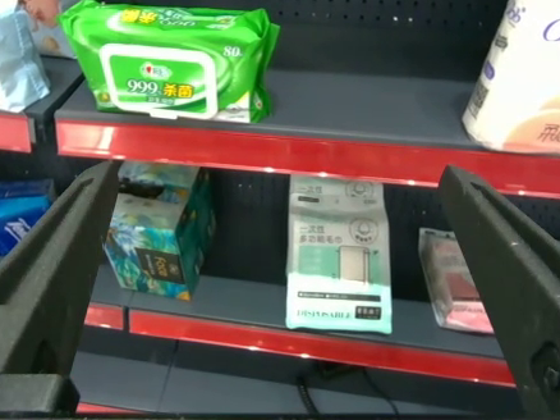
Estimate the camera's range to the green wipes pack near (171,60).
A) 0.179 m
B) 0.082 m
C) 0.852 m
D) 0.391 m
D
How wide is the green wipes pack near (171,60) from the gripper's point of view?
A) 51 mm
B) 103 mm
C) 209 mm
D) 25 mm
B
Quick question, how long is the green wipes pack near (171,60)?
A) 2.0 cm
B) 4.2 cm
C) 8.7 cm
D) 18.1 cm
D
